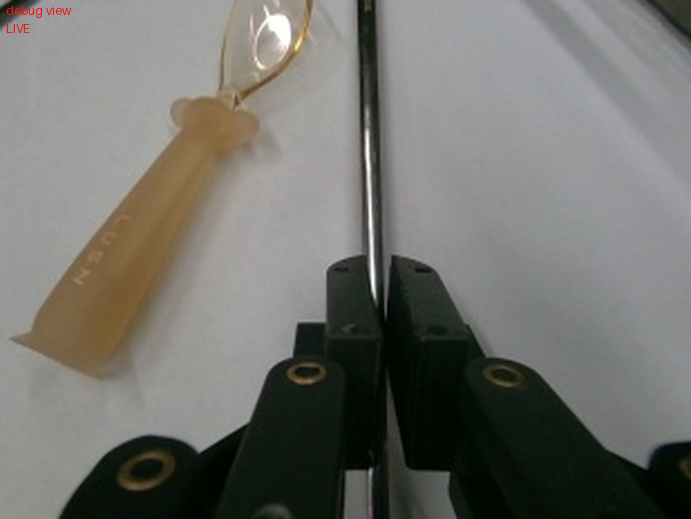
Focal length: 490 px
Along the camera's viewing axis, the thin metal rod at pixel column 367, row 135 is 0.137 m out.
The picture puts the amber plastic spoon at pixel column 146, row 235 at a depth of 0.116 m.
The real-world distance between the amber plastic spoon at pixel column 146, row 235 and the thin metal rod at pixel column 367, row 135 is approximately 0.065 m.
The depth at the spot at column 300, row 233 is 0.127 m.
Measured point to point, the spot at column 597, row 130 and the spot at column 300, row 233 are 0.087 m apart.
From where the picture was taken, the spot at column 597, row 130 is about 0.136 m away.
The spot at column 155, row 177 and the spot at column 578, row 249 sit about 0.108 m from each other.
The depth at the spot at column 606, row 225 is 0.124 m.
